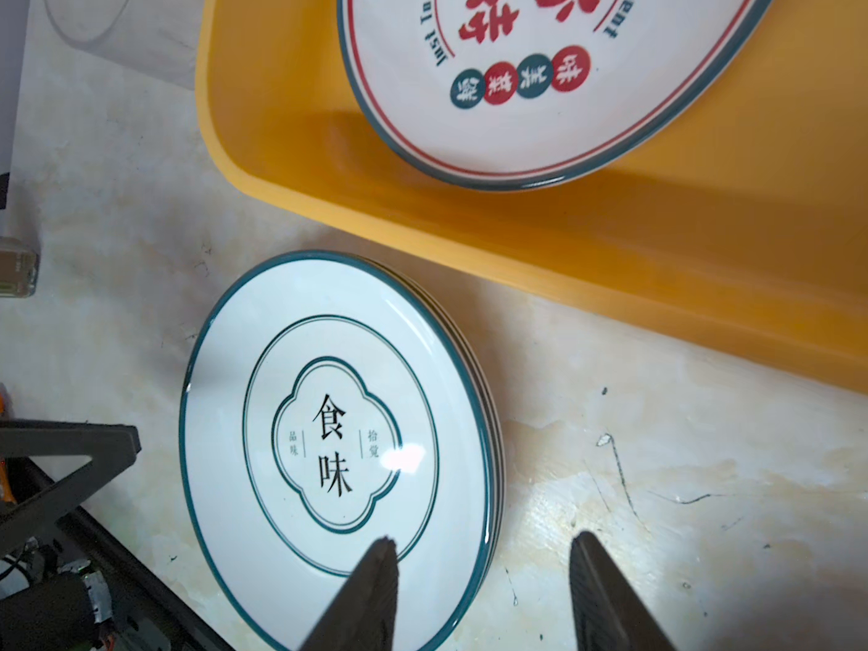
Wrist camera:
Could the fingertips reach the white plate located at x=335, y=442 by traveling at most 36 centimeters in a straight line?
yes
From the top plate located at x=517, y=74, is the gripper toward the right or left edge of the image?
left
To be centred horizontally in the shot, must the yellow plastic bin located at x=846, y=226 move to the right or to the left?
left
